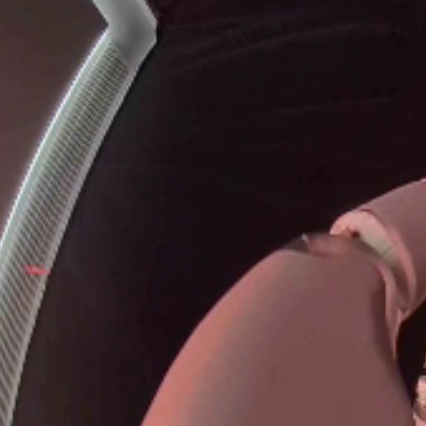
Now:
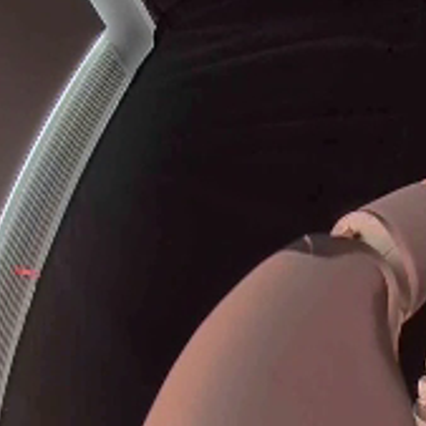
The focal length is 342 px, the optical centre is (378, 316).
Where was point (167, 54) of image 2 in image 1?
[170, 48]
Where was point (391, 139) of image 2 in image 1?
[397, 122]
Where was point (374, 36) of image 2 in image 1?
[377, 22]
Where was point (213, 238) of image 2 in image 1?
[222, 225]
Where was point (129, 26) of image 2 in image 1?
[132, 23]
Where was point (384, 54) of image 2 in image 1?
[387, 39]
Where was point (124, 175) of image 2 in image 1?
[131, 169]
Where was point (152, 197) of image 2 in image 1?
[160, 189]
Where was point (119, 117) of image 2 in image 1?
[124, 113]
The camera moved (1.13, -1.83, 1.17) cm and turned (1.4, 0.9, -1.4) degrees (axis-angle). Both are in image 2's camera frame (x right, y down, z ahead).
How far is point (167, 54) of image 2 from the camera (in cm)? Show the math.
Same point in image 1: (170, 48)
Lens distortion: too large to triangulate
Depth by eye ≈ 117.6 cm
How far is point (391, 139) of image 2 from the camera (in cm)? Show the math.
Same point in image 1: (397, 122)
Lens distortion: too large to triangulate
Depth by eye ≈ 76.5 cm
